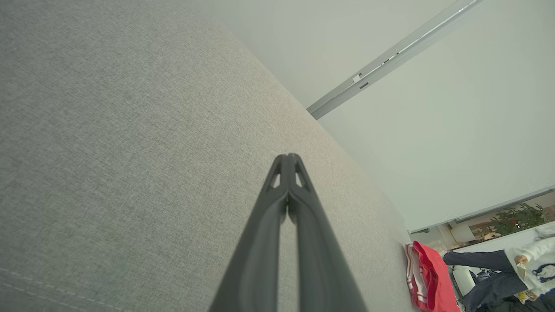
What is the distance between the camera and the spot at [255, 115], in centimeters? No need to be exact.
34 centimeters.
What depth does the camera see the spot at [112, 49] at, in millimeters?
212 millimeters.
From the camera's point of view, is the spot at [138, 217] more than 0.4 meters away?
No.
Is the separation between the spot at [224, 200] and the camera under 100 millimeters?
No.
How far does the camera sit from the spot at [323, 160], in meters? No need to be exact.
0.44 meters.
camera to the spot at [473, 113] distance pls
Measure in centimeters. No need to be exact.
80 centimeters.
